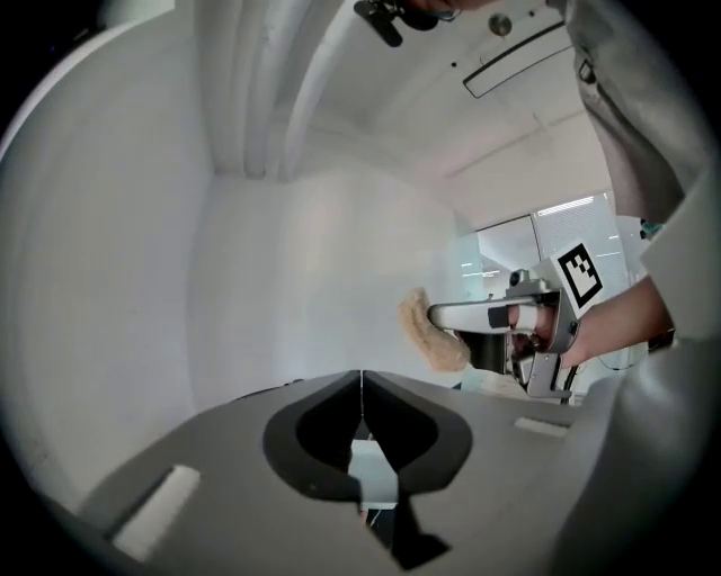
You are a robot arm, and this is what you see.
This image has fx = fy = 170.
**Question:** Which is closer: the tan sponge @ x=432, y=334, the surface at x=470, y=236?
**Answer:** tan sponge @ x=432, y=334

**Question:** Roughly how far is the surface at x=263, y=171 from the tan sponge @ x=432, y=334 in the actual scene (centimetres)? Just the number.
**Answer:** 135.4

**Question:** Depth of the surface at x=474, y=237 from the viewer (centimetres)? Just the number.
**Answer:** 241.1

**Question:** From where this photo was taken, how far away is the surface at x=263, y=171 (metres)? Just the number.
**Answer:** 0.936

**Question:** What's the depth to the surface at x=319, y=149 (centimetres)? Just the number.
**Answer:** 124.4

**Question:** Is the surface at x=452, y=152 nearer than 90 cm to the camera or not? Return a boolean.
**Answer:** False

